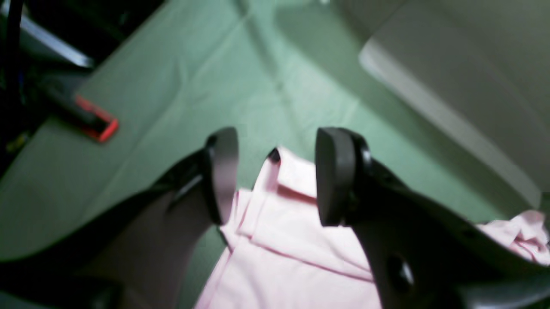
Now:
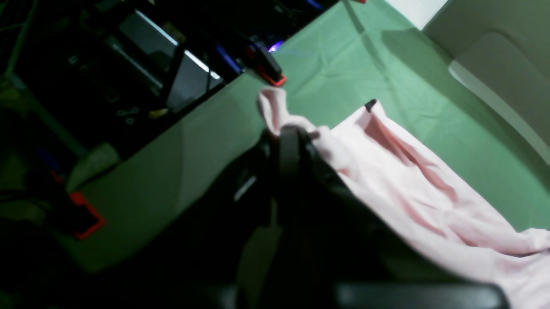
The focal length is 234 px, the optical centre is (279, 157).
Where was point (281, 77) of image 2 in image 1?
[107, 123]
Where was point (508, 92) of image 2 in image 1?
[429, 78]
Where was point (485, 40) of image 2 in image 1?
[402, 16]
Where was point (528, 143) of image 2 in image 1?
[448, 137]
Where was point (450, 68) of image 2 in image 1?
[365, 52]
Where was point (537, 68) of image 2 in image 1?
[460, 53]
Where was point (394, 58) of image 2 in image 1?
[291, 50]
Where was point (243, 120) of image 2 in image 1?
[48, 209]
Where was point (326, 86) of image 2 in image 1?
[188, 117]
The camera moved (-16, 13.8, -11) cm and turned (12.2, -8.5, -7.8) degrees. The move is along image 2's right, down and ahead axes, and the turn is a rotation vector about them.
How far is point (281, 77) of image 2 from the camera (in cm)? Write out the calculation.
Match in image 1: (107, 123)
Lens distortion: small
With the camera's turn undone = (107, 123) rotated by (-12.2, 8.5, 7.8) degrees = (160, 155)
Parallax in x = 160 - 281 = -121 px
Pixels from centre = 160 - 279 = -119 px
Depth = (focal length × move right - pixels from centre × move ahead) / parallax = (234 × (-16) - (-119) × (-11)) / (-121) = (-3744 - 1309) / (-121) = -5053 / (-121) = 41.8 cm
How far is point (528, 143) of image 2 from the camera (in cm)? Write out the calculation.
Match in image 1: (448, 137)
Lens distortion: too large to triangulate
Estimated depth ≈ 52.1 cm
